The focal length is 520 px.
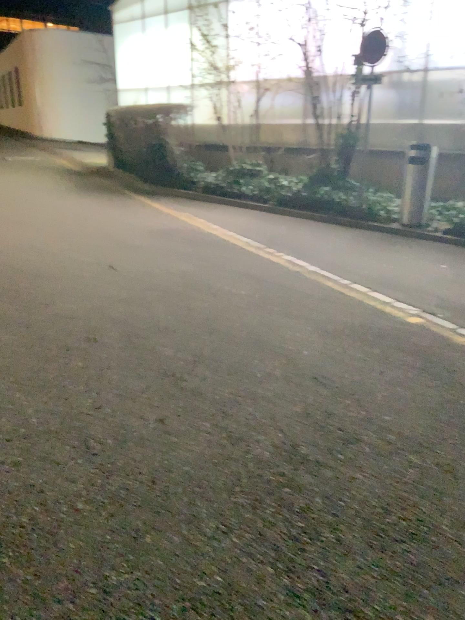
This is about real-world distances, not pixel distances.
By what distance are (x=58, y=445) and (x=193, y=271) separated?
9.07 feet

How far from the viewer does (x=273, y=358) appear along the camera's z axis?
331cm

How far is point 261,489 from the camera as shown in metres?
2.14

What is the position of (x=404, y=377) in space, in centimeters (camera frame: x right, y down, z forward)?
(105, 46, 315)

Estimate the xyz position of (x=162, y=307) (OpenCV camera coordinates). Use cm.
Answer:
(-54, 3, 406)

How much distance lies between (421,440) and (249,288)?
7.67ft

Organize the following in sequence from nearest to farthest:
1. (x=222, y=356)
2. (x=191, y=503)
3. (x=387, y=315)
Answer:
(x=191, y=503) < (x=222, y=356) < (x=387, y=315)

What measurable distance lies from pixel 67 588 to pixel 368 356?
7.68 ft

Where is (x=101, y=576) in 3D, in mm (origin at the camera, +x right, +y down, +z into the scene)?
(-431, 908, 1715)

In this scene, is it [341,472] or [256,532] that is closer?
[256,532]

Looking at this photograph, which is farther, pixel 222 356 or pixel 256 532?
pixel 222 356

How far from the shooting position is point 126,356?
3.26m

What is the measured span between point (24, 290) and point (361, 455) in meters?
3.10

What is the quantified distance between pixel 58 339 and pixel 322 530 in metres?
2.22

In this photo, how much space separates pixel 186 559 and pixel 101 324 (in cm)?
220

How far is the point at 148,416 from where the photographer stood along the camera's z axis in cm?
262

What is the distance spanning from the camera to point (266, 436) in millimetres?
2506

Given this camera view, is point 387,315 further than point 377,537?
Yes

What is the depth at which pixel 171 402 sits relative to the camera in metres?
2.77

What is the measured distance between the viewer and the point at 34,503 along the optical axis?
2020 mm

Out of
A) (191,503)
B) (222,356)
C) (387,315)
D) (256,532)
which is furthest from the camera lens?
(387,315)

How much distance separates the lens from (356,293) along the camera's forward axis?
4609mm

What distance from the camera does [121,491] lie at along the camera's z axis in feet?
6.90
